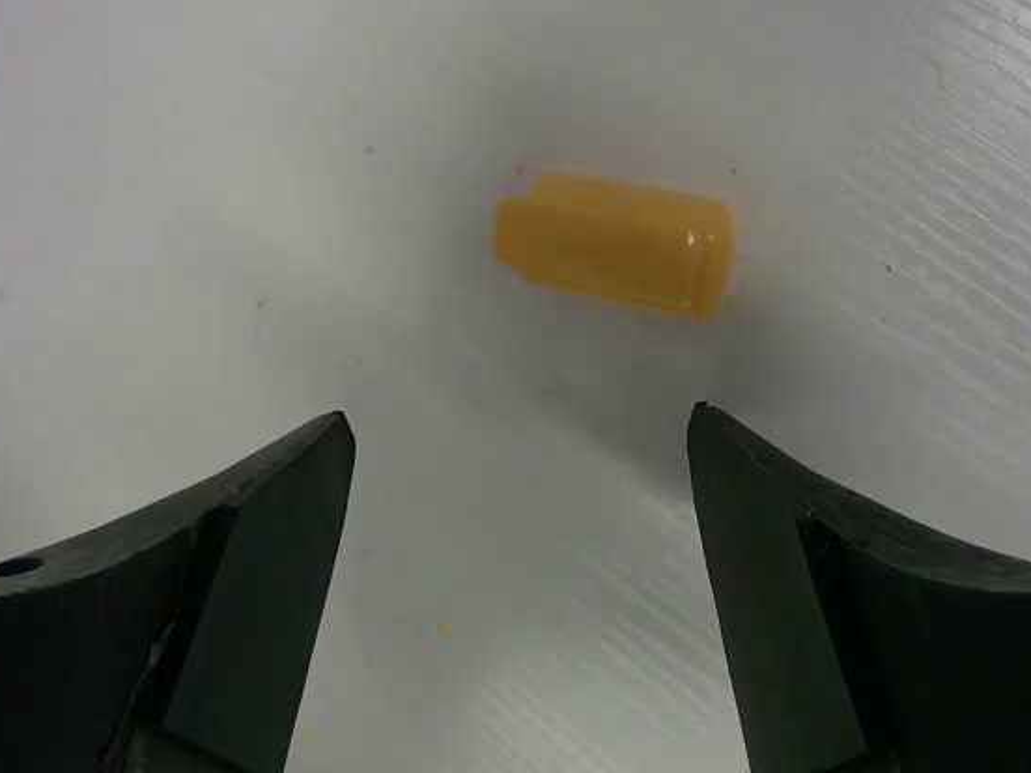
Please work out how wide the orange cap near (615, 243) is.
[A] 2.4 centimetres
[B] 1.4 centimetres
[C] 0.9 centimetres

A

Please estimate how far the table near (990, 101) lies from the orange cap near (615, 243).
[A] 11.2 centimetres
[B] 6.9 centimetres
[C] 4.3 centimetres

B

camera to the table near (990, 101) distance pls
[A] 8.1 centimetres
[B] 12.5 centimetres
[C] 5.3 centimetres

B

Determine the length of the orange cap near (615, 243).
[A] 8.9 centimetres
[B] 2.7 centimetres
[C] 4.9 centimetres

C

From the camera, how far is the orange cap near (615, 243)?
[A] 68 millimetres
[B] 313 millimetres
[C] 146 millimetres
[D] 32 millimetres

C

